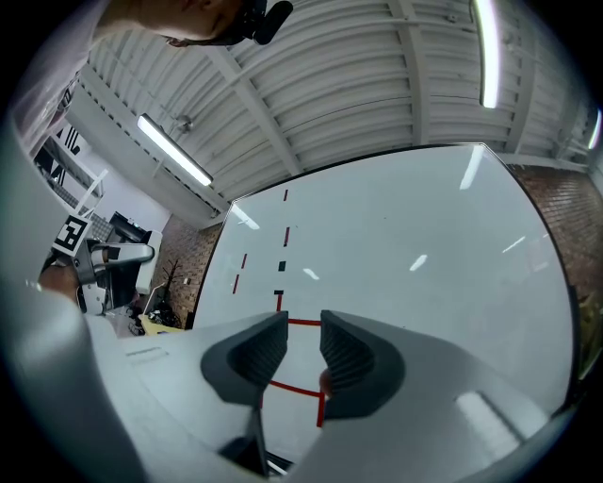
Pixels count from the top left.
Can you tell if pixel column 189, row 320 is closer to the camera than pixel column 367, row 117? Yes
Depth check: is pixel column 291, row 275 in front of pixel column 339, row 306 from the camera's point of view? No
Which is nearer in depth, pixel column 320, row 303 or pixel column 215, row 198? Pixel column 320, row 303
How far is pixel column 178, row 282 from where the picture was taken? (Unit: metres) Approx. 2.081 m
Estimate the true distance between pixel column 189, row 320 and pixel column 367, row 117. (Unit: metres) Approx. 2.063 m
